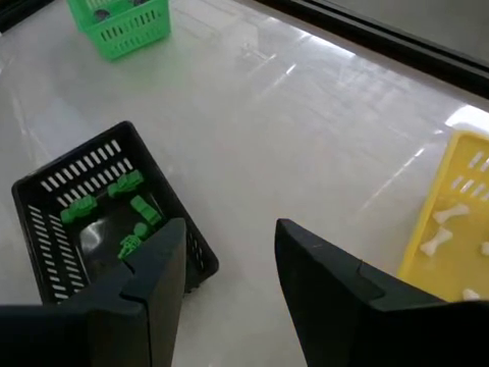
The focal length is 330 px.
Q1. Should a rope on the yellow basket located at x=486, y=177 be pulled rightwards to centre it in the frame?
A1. No.

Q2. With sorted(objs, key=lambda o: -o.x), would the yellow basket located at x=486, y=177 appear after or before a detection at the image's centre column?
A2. Before.

